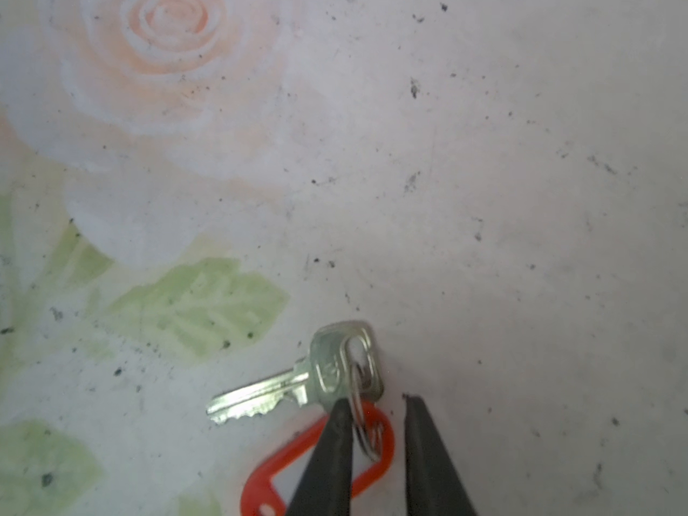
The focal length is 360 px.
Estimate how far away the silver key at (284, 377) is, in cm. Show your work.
Real size ≈ 4.5 cm
Opposite edges: (231, 390), (376, 357)
Apparent size = √((376 − 231)² + (390 − 357)²) = 149 px
Distance from the camera = focal length × real size / apparent size = 360 × 4.5 / 149 = 10.9 cm
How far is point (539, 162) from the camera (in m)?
0.122
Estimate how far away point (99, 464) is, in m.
0.107
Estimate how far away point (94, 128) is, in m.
0.121
